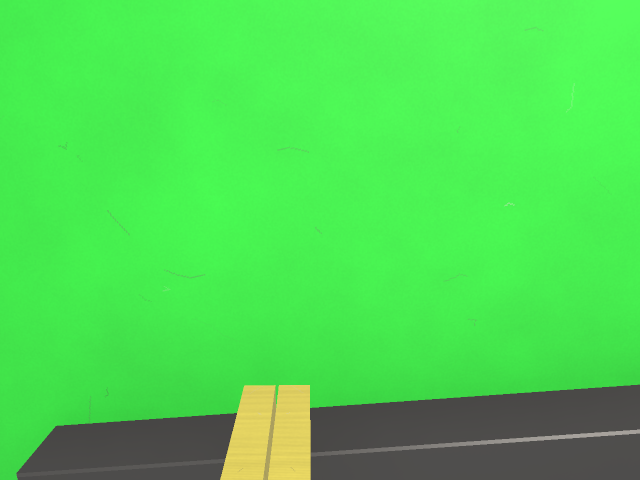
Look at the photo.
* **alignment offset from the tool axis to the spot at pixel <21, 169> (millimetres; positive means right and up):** -81, +73
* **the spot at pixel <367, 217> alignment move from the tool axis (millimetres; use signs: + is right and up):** +29, +57
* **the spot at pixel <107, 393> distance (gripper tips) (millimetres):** 66
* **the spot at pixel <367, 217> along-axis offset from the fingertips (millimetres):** 20
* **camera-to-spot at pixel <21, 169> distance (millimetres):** 157
